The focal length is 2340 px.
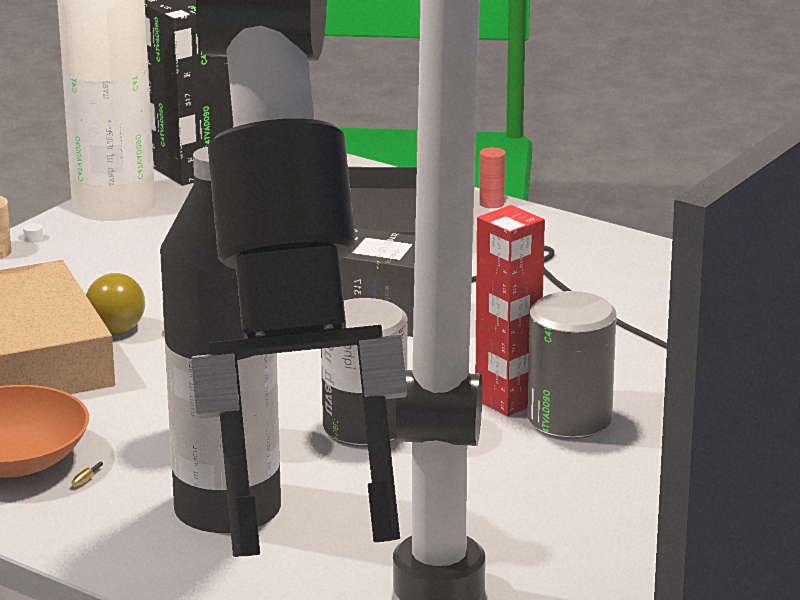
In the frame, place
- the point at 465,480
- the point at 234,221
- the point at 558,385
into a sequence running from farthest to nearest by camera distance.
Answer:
the point at 558,385 > the point at 465,480 > the point at 234,221

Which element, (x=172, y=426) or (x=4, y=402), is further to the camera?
(x=4, y=402)

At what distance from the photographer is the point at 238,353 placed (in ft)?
3.833

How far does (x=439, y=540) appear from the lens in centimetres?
176.0

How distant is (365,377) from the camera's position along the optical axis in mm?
1160

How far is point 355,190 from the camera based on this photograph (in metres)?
2.502

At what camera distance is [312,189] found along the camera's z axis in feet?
3.790

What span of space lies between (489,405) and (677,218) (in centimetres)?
73.8

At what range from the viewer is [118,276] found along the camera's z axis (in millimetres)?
2185

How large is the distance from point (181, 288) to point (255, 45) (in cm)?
63.2

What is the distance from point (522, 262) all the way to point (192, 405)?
333 mm

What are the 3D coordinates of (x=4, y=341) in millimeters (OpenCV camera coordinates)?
(-351, 37, 2075)

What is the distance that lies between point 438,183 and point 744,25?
419.7 centimetres

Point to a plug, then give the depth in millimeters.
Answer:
[85, 475], 1949 millimeters

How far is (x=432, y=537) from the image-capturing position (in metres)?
1.760

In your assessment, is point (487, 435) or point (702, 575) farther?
point (487, 435)

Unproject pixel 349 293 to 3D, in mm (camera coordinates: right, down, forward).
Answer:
(-47, -6, 2197)

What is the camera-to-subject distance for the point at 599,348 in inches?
78.02
